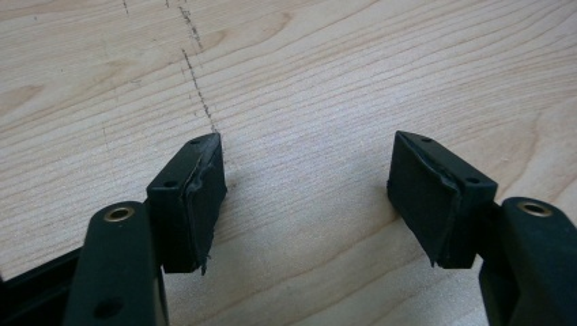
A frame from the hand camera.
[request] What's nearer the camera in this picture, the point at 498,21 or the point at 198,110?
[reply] The point at 198,110
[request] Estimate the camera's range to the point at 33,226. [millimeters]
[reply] 103 millimeters
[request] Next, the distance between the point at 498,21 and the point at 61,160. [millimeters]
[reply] 214 millimeters
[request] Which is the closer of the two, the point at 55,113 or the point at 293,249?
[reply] The point at 293,249
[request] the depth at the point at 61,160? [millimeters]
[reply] 114 millimeters
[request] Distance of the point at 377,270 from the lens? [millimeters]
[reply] 98 millimeters
